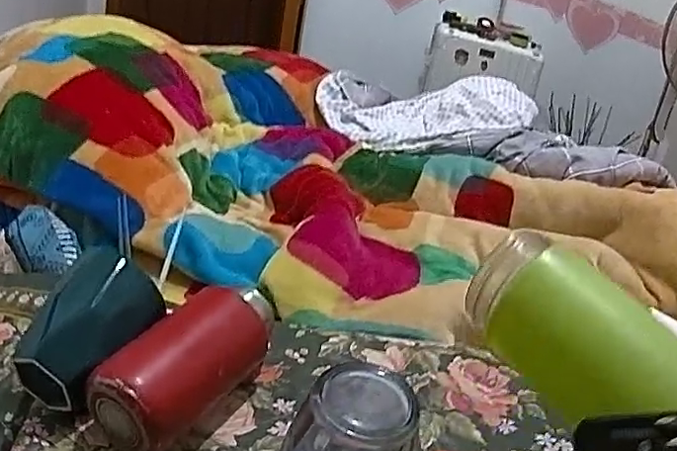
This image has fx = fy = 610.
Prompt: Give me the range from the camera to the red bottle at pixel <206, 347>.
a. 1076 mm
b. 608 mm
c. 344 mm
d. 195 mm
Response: c. 344 mm

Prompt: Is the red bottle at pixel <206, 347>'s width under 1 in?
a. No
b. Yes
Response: a. No

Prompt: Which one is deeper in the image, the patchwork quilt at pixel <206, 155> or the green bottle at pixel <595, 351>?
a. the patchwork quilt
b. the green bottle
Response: a. the patchwork quilt

